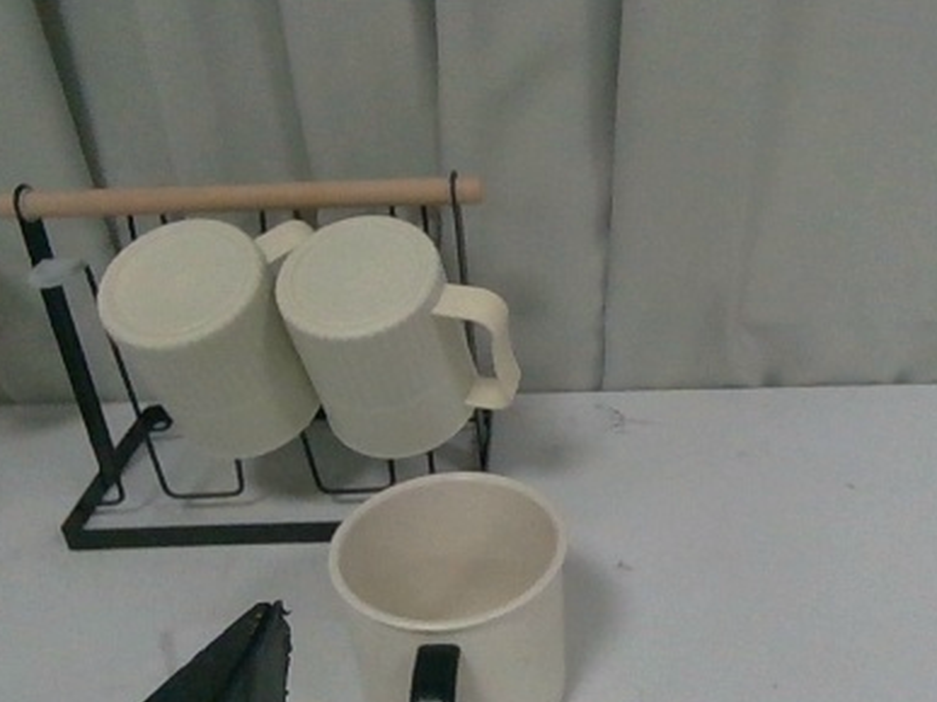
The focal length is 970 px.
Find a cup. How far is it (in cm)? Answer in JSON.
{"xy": [444, 567], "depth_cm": 44.8}
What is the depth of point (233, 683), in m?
0.085
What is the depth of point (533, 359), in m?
0.624
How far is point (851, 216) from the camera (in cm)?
55.6
